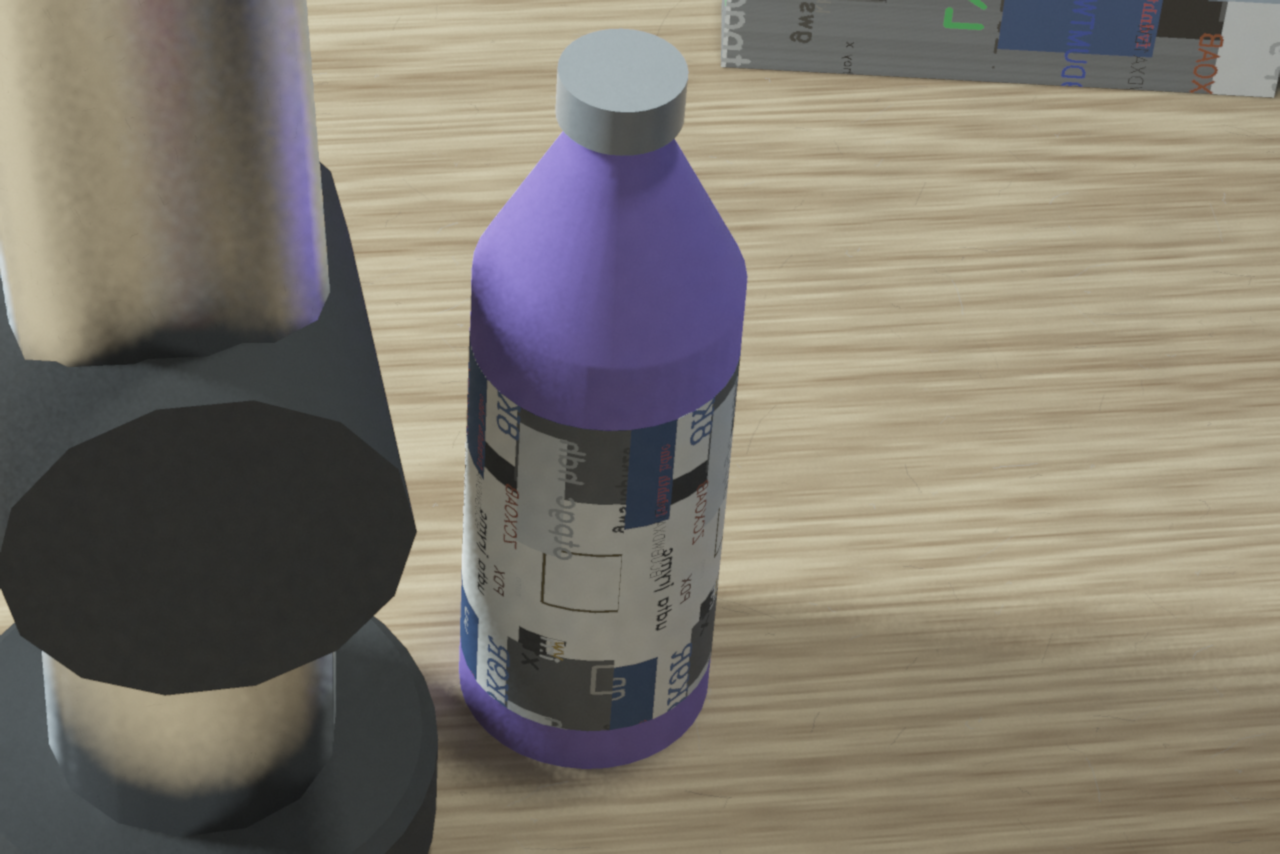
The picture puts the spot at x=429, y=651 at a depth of 104.7 centimetres.
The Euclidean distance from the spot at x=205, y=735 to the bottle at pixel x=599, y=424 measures 11.9 centimetres.
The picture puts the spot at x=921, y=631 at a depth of 106.2 centimetres.
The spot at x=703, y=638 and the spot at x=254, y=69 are 26.5 centimetres apart.
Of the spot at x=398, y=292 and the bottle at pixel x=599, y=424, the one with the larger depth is the spot at x=398, y=292.
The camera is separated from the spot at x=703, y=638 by 101.2 centimetres.
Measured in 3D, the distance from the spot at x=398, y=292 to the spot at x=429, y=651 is 14.1 centimetres.
